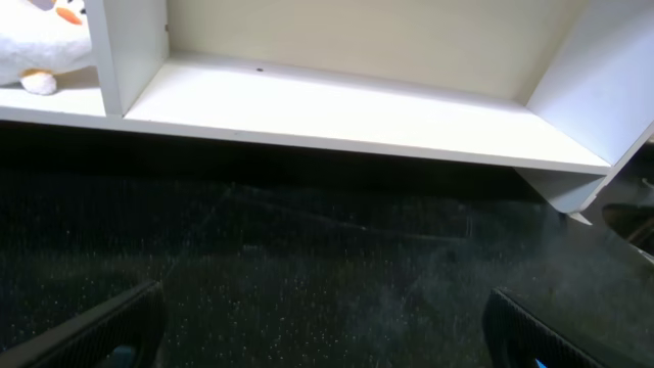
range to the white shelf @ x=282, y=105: 13.8 in.
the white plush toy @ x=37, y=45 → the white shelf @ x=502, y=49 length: 21.8 in.
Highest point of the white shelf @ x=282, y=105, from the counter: 3.6 in.
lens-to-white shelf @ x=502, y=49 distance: 19.5 in.
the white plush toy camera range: 10.6 in.
